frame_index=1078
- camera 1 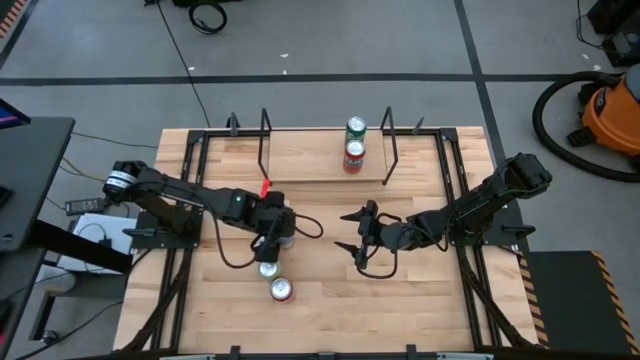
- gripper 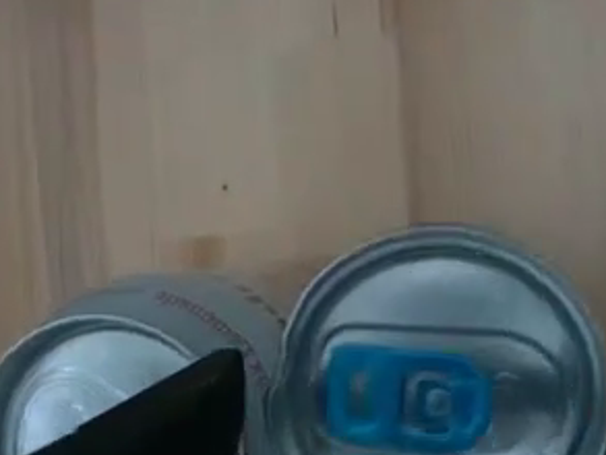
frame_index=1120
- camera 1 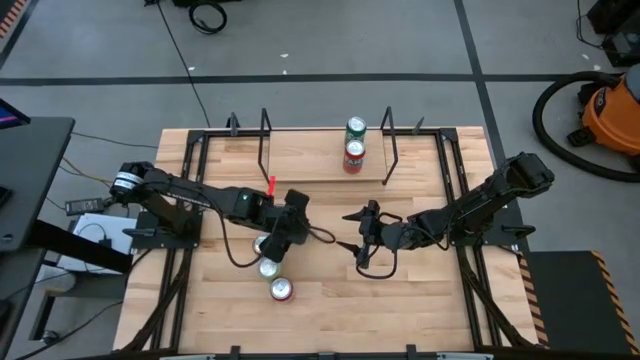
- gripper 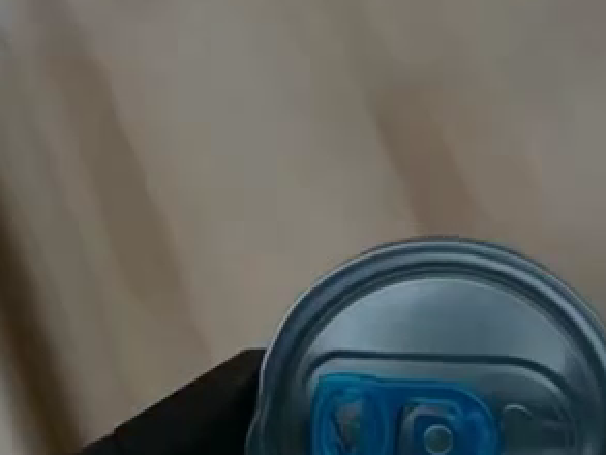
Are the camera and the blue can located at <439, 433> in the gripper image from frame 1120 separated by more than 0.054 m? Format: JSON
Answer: {"estimate": true}
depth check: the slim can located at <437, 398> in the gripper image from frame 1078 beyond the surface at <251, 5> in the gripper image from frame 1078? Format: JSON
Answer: {"estimate": false}
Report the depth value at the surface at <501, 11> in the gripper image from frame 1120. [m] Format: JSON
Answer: {"estimate_m": 0.26}
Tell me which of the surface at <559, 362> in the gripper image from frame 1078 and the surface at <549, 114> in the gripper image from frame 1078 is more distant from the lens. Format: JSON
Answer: {"estimate": "surface at <549, 114> in the gripper image from frame 1078"}
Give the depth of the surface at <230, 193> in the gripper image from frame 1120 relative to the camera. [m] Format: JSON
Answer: {"estimate_m": 0.30}
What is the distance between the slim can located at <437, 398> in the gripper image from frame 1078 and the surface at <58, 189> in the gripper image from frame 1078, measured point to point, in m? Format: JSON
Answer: {"estimate_m": 0.21}
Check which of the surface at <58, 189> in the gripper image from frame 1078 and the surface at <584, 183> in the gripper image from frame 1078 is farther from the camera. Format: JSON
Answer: {"estimate": "surface at <58, 189> in the gripper image from frame 1078"}
